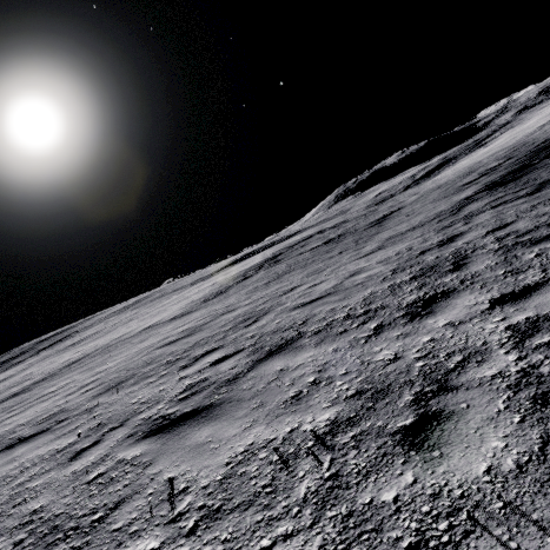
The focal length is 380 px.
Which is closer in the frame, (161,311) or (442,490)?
(442,490)

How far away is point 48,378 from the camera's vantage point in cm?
1508

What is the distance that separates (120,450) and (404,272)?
17.8 feet

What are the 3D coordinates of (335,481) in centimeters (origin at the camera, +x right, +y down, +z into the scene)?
(37, 128, 221)

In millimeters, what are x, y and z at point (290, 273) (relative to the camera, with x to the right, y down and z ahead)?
(564, 23, 13957)

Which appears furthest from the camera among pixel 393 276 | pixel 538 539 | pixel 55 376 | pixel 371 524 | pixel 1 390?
pixel 1 390

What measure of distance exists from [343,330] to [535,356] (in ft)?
8.40

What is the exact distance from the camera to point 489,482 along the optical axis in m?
1.78

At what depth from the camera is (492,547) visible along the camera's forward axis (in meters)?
1.46

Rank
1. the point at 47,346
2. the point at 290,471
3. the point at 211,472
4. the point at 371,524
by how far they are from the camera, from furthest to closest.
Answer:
the point at 47,346 > the point at 211,472 > the point at 290,471 > the point at 371,524

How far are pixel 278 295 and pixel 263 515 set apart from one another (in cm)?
827

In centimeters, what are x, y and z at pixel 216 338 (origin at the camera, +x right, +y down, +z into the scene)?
(-127, 140, 803)

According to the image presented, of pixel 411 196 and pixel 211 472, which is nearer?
pixel 211 472

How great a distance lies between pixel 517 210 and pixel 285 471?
839 centimetres

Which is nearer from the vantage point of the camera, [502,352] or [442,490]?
[442,490]

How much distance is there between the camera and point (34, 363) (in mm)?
34712

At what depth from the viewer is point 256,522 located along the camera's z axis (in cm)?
212

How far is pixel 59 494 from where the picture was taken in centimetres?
354

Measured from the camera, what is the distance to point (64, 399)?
8.42 meters

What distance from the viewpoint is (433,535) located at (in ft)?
5.29

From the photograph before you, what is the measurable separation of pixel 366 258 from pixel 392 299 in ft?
16.5

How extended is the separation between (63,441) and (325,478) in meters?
4.71

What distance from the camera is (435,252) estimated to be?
759cm
